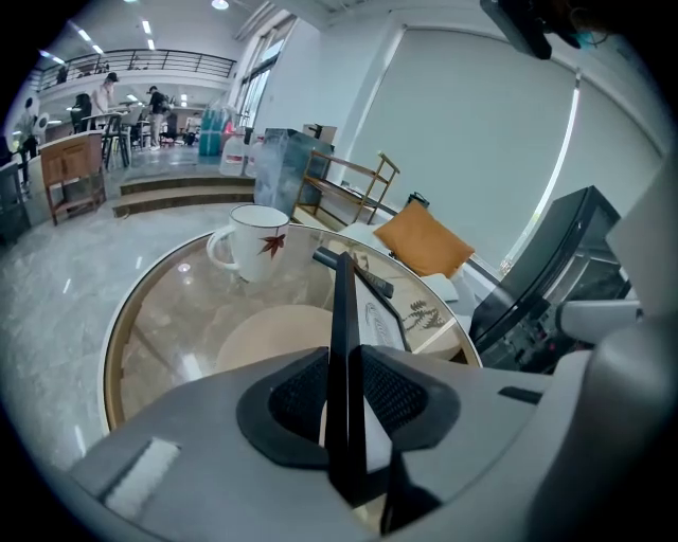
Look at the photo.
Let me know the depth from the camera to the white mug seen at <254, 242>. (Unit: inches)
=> 6.7 inches
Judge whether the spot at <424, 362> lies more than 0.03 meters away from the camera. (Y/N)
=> Y
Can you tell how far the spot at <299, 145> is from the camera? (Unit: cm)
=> 107.5 centimeters
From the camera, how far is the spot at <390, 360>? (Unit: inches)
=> 3.1 inches
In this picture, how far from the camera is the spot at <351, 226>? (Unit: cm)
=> 96.9 centimeters
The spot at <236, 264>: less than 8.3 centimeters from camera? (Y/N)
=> N
